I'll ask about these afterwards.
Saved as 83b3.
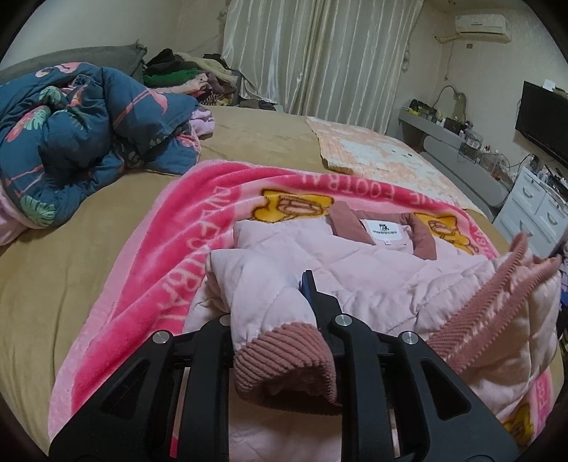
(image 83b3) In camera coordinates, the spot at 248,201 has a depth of 0.42 metres.
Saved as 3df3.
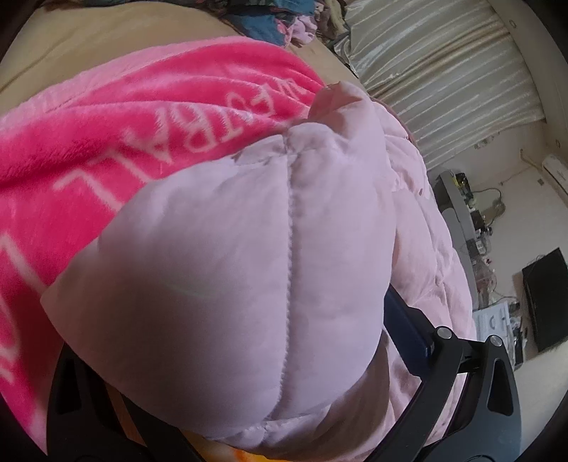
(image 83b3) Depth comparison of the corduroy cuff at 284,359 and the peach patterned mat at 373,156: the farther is the peach patterned mat.
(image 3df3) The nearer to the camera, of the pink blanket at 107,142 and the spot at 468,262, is the pink blanket at 107,142.
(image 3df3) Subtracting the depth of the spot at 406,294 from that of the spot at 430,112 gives 1.66 metres.
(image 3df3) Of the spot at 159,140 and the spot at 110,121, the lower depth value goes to the spot at 110,121.
